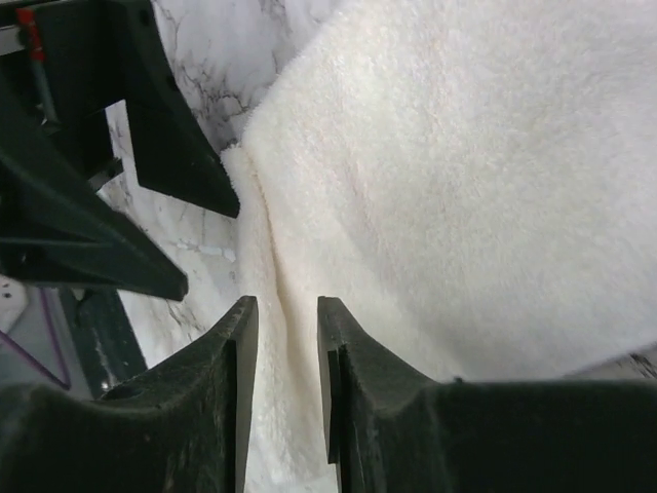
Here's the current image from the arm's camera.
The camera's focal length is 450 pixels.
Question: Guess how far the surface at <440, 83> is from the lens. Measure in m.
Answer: The surface at <440, 83> sits about 0.169m away.

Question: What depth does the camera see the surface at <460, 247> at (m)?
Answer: Close to 0.172m.

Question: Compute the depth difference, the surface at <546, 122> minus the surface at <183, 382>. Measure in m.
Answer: Approximately 0.076m.

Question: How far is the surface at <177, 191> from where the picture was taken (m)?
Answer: Roughly 0.248m from the viewpoint.

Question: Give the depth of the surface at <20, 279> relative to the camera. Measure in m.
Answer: 0.190m from the camera.

